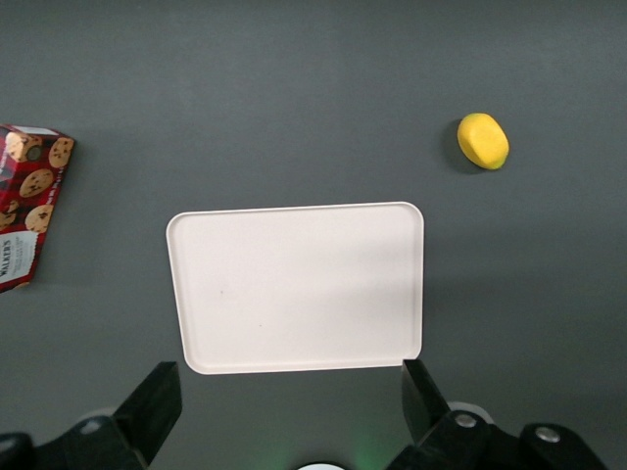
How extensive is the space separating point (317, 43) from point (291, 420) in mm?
585

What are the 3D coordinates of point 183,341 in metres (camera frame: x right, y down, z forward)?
(-0.211, 0.161, 0.603)

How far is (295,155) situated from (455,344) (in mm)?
388

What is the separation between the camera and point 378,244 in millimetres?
568

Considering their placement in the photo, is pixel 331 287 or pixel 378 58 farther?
pixel 331 287

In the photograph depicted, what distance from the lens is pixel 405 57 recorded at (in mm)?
512

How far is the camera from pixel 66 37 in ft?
1.66

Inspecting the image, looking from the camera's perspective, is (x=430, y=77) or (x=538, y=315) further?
(x=538, y=315)

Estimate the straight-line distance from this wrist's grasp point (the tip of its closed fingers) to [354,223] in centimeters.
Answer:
41.0

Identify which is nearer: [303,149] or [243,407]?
[303,149]

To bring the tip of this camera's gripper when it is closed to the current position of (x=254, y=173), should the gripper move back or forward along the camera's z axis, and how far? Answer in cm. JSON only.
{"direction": "forward", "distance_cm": 38.3}

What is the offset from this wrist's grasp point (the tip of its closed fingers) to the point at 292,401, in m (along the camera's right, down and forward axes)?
(-0.028, 0.217, 0.467)

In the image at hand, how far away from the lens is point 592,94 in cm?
52.3

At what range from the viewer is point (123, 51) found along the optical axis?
510 mm

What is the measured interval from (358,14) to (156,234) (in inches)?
16.53

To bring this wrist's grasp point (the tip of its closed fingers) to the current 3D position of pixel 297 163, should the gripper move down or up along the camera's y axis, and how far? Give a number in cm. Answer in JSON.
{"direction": "up", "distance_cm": 16.3}

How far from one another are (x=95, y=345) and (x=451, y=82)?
67.0 cm

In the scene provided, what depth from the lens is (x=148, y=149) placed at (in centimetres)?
53.9

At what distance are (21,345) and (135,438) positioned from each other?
0.66 m

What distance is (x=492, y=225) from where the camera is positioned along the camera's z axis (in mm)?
564

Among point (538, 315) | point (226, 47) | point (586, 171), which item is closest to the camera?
point (226, 47)

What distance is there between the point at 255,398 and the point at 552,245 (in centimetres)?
52.7

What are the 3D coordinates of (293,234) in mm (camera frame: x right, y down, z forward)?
(-34, -8, 564)

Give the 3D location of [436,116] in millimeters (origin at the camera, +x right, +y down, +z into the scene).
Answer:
(168, -174, 529)

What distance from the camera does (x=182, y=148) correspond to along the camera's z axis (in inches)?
21.21

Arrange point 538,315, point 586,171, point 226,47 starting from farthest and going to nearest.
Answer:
point 538,315, point 586,171, point 226,47

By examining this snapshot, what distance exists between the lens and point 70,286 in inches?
23.07
